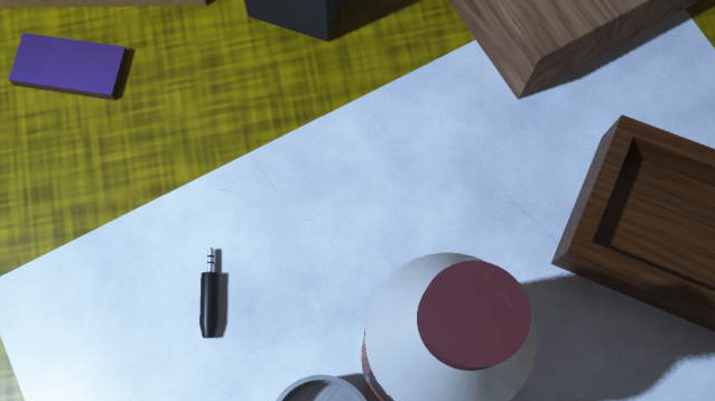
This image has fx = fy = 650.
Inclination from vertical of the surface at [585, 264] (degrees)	1
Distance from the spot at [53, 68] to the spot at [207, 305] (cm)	17
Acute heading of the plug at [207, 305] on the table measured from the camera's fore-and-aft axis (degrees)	3
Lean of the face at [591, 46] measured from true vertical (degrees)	0
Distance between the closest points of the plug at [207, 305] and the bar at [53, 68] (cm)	11
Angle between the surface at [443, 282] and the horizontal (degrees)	0
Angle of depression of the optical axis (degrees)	71
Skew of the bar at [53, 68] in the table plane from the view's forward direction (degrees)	82
